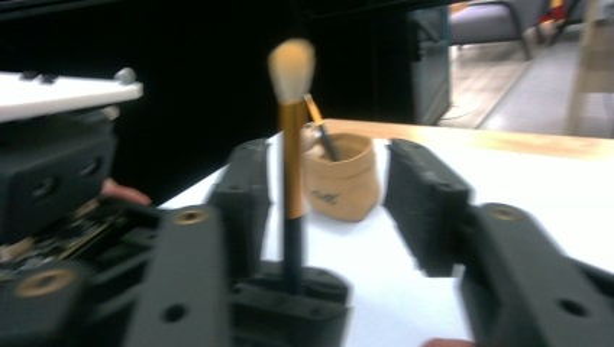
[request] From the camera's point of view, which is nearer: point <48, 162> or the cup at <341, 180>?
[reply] point <48, 162>
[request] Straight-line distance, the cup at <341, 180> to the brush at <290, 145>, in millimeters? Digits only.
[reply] 233
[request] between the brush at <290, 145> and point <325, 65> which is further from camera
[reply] point <325, 65>
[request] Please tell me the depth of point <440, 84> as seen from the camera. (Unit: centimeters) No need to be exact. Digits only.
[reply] 190
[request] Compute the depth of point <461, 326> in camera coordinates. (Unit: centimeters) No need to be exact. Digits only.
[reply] 22
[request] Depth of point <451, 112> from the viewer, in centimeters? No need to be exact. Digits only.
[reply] 220
